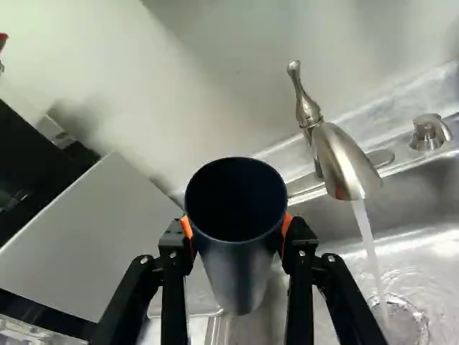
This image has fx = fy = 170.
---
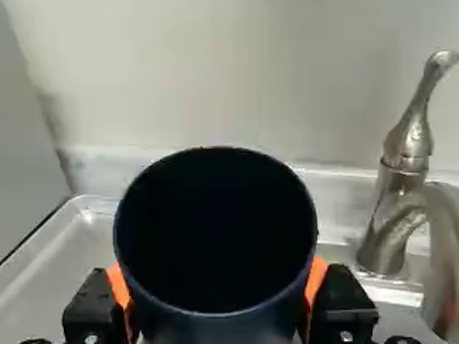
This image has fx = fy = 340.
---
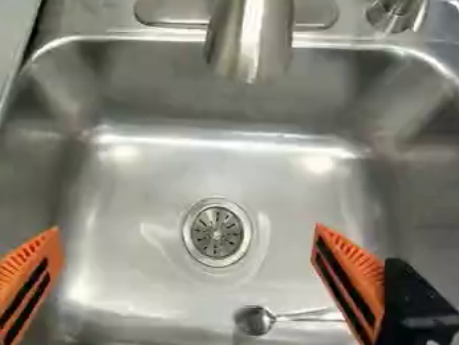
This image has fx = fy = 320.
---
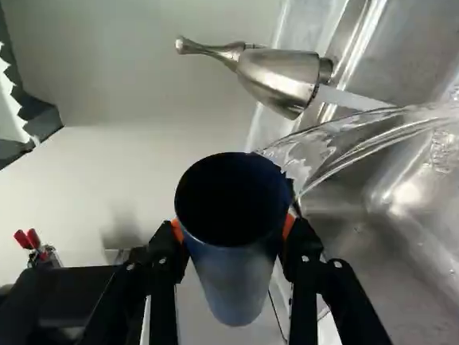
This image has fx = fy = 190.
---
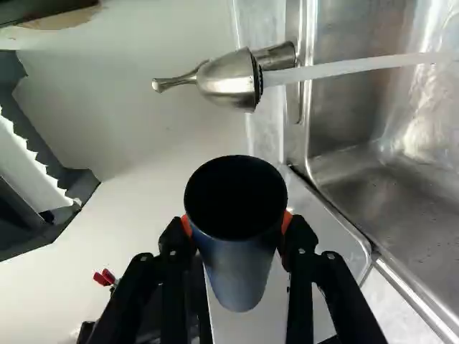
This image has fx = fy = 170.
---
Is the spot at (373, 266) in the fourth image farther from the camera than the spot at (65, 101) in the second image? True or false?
False.
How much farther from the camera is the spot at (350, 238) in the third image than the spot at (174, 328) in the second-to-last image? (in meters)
0.454 metres.
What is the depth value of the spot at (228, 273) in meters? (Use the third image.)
~0.517 metres.
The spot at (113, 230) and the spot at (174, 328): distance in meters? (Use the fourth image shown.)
~0.660 metres.
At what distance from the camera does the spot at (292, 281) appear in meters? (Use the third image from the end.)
~0.519 metres.
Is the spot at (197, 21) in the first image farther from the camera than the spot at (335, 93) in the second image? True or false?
False.
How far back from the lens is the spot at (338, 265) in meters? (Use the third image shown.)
~0.160 metres.
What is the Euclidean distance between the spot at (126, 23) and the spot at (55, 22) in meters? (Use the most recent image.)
~0.126 metres.
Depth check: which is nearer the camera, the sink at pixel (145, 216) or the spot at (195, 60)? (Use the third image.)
The spot at (195, 60).
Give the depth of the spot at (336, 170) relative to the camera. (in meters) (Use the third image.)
~0.573 metres.
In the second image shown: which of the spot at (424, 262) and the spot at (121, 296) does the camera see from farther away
The spot at (424, 262).
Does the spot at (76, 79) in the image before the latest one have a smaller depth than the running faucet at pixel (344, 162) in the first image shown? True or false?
False.
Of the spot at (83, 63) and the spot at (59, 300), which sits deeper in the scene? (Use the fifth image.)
The spot at (59, 300).
